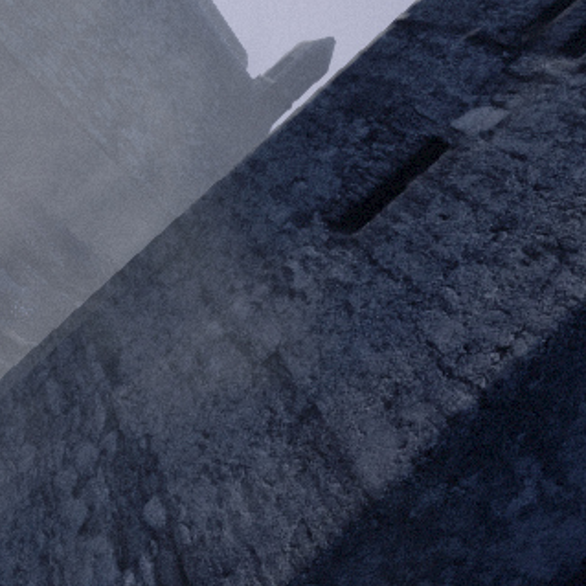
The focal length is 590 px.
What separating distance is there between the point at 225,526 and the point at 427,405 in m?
1.14

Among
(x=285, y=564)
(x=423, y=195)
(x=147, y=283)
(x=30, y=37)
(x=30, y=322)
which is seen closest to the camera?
(x=285, y=564)

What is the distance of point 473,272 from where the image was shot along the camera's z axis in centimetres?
288

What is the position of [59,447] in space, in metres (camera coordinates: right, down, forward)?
(-1.52, 1.05, 4.01)

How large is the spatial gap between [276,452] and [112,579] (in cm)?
108

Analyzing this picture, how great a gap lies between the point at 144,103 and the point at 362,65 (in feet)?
63.6

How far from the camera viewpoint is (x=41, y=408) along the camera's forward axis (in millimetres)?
4466

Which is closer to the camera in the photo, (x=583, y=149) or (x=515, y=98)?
(x=583, y=149)

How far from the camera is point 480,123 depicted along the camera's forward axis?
3615mm

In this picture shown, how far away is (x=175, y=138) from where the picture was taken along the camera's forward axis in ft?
78.2

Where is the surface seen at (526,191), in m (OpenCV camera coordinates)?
(1.21, -0.51, 3.03)

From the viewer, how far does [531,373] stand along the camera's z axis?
7.88 feet

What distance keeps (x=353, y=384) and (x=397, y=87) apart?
2.51m

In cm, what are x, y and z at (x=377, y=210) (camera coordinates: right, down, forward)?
(53, -48, 366)

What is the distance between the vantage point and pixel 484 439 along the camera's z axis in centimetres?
247

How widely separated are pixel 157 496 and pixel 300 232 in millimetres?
1873

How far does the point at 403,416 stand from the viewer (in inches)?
101

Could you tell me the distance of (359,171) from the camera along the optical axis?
4041 mm

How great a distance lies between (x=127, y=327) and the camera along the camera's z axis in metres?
4.49

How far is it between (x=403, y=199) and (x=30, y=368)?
3.28 meters

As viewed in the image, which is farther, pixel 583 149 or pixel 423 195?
pixel 423 195

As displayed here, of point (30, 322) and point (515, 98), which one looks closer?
point (515, 98)

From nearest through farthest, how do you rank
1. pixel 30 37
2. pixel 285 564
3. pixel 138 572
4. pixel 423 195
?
1. pixel 285 564
2. pixel 138 572
3. pixel 423 195
4. pixel 30 37
